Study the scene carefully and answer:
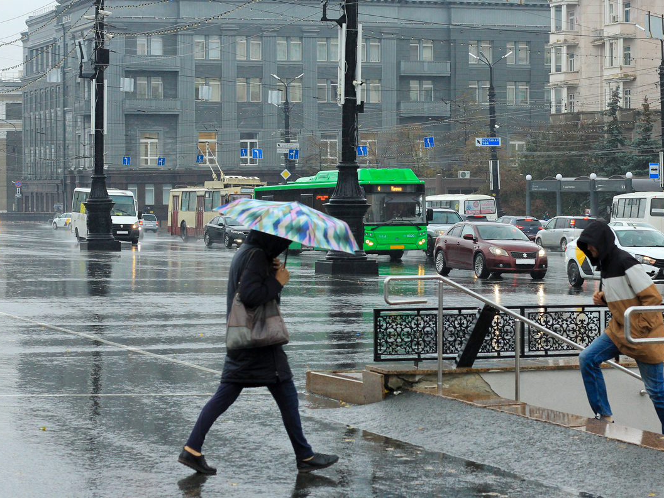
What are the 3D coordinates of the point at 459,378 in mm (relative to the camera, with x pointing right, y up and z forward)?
(1143, -1160, 10034)

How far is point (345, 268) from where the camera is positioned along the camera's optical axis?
27.1 m

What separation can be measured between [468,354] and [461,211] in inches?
2033

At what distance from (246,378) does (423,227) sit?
2967cm

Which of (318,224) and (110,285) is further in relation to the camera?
(110,285)

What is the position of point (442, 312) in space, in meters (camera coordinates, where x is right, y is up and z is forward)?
(0.99, -0.57, 10.00)

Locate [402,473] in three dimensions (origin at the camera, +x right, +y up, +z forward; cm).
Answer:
(46, -146, 727)

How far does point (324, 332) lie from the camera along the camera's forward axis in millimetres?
15346

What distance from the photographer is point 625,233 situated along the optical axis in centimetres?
2665

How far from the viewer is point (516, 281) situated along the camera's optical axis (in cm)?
2720

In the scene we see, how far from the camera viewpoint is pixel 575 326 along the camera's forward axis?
1180 cm

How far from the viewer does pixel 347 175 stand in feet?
87.8

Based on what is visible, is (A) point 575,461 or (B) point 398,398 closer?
(A) point 575,461

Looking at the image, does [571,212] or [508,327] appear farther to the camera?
[571,212]

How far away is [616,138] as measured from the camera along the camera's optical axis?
73.9m

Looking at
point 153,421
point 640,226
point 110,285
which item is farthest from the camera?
point 640,226

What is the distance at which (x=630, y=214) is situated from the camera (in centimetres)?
5371

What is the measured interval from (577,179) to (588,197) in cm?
819

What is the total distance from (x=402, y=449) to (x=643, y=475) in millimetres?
1824

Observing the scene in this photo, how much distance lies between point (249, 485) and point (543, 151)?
7474cm

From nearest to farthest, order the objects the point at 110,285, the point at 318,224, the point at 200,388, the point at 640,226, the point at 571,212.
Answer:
the point at 318,224 → the point at 200,388 → the point at 110,285 → the point at 640,226 → the point at 571,212

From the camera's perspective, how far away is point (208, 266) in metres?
31.2

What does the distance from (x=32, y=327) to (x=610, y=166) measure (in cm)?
6253
